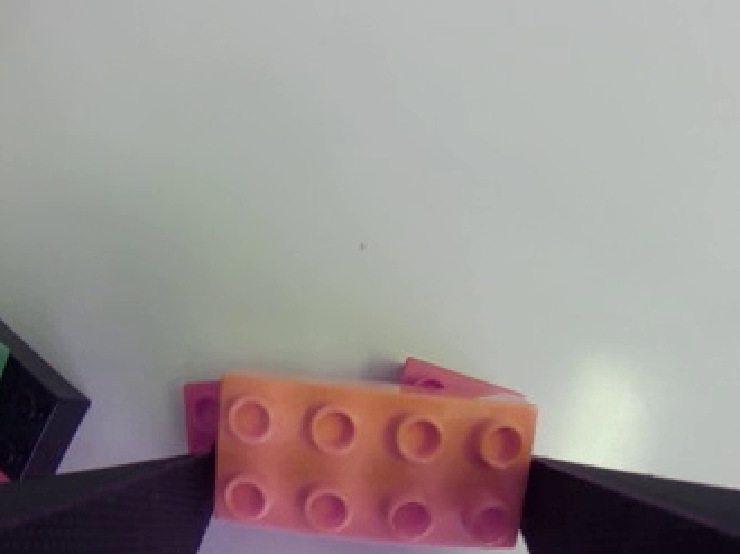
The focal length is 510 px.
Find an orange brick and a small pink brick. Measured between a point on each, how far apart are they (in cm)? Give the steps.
Orange brick: pixel (357, 460), depth ≈ 9.9 cm
Small pink brick: pixel (202, 391), depth ≈ 12.1 cm
Difference in the image plane ≈ 4.0 cm
Depth difference = 12.1 - 9.9 = 2.2 cm
Total distance = √(difference in the image plane² + depth difference²) = √(4.0² + 2.2²) = 4.6 cm
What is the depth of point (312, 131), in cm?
15.3
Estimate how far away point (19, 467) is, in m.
0.12
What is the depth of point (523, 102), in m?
0.15
